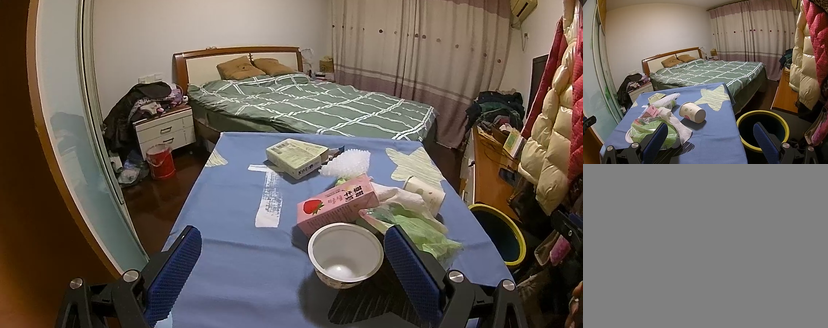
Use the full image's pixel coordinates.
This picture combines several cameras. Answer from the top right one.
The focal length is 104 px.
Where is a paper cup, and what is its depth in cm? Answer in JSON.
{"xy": [692, 112], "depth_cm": 35.4}
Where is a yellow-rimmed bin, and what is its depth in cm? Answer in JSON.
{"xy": [747, 127], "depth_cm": 45.9}
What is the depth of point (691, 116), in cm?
35.4
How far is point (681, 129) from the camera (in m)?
0.331
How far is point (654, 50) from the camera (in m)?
2.219
